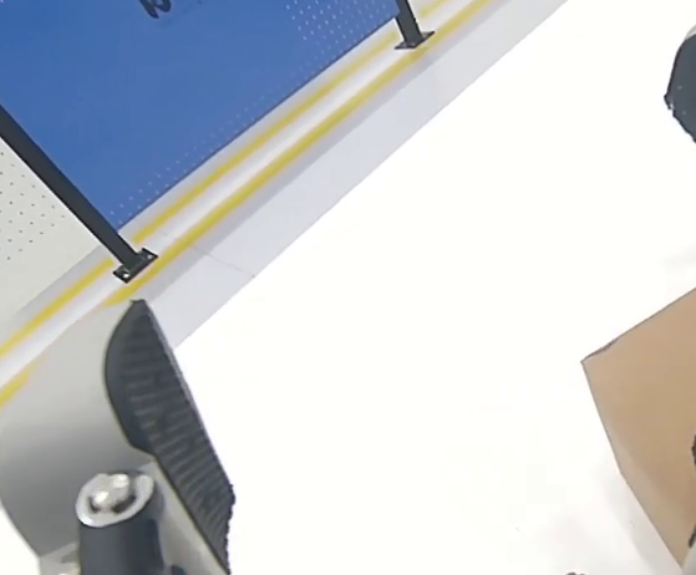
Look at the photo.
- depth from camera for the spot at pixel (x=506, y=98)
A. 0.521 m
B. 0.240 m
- A
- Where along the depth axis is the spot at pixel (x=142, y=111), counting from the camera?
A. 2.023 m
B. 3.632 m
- A
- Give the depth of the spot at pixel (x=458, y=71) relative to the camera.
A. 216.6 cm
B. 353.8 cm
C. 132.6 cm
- A
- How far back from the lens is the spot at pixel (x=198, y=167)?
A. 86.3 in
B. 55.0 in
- A
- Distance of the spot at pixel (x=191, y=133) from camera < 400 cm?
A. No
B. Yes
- B
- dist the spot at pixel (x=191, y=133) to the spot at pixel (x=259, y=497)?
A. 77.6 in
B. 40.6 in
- A
